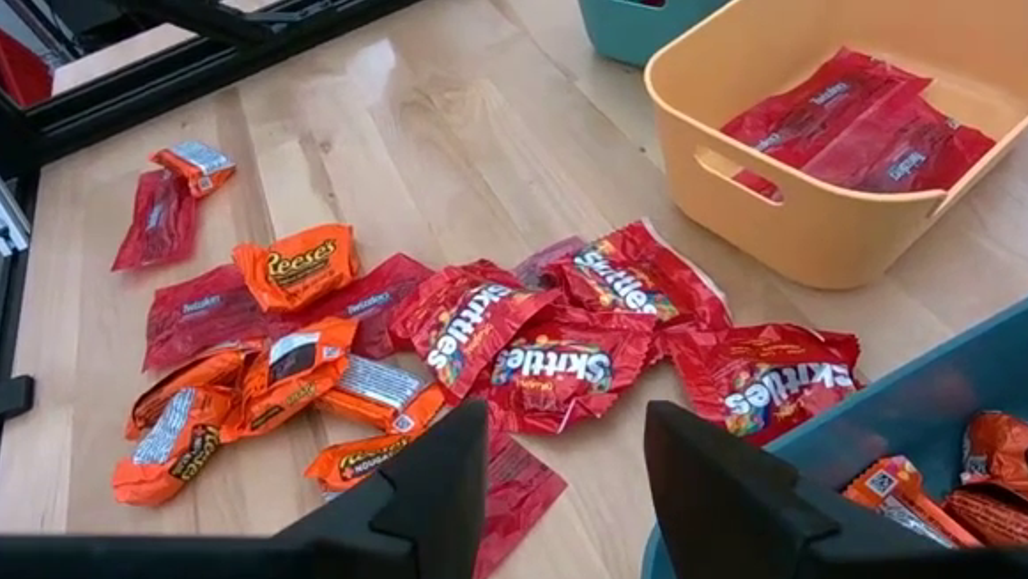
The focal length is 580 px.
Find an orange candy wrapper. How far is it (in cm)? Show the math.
Location: (298, 270)
Endpoints: (246, 282), (356, 256)
Span in pixels = √((356 - 246)² + (282 - 256)²) = 113 px
Actual span ≈ 6.3 cm
Distance from the camera = focal length × actual span / span in pixels = 580 × 6.3 / 113 = 32.3 cm
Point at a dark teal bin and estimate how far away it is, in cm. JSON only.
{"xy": [1005, 367], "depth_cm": 19.9}
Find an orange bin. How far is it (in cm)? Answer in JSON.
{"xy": [991, 43], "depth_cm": 31.0}
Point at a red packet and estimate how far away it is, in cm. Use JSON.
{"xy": [156, 243], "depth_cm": 40.3}
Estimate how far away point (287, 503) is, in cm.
27.3
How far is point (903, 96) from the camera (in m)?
0.325
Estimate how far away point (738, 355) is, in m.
0.258
